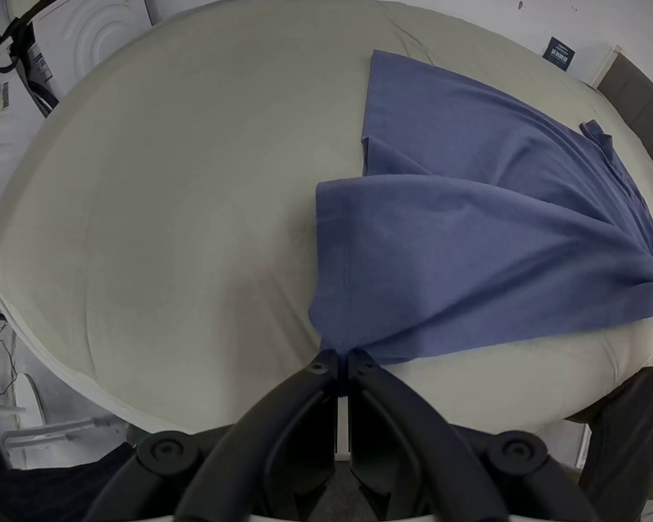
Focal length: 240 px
How much is the distance from the spot at (193, 197) to the spot at (211, 54), in cm? Roughly is fine. Tell me briefly. Answer: Somewhere around 31 centimetres.
Check if the spot at (211, 54) is closer to camera than the spot at (292, 408). Return a boolean. Answer: false
Quick one: the spot at (160, 222) nearer the lens than the spot at (304, 43)? Return a boolean. Answer: true
Guess how far the spot at (193, 197) is from the lens. I need it in cm. Roughly is fine. Answer in a sentence. Answer: The camera is 18 centimetres from the spot at (193, 197).
In this image, which is closer: the spot at (206, 238) or the spot at (292, 106)? Answer in a sentence. Answer: The spot at (206, 238) is the nearer one.
Tell me the distance between the spot at (206, 238) and the spot at (304, 43). I need it in cm. Roughly is fine. Tell me briefly. Answer: Close to 34 centimetres.
